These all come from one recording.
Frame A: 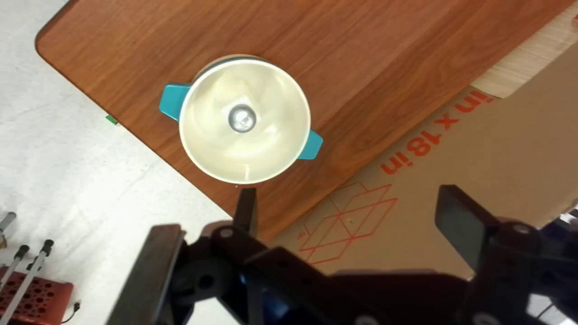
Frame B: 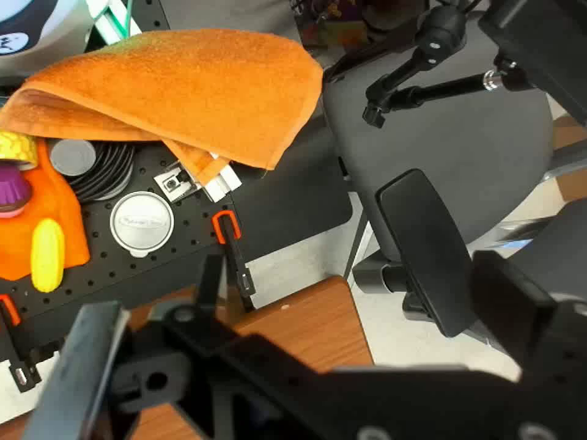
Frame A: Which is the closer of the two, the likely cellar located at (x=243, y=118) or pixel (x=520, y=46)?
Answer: likely cellar located at (x=243, y=118)
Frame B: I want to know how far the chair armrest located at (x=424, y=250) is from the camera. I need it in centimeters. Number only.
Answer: 64.0
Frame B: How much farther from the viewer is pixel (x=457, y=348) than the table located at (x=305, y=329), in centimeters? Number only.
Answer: 95.6
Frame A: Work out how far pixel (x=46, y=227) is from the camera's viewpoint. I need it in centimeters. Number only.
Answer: 115.0
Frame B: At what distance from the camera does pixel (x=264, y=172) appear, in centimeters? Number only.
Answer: 57.0
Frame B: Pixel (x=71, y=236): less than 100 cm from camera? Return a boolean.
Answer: True
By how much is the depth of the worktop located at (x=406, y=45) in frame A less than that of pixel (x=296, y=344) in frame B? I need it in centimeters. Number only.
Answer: 22.1
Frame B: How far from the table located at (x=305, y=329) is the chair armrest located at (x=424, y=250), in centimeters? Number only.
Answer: 20.1
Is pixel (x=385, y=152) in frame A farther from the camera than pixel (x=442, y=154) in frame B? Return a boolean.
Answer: False
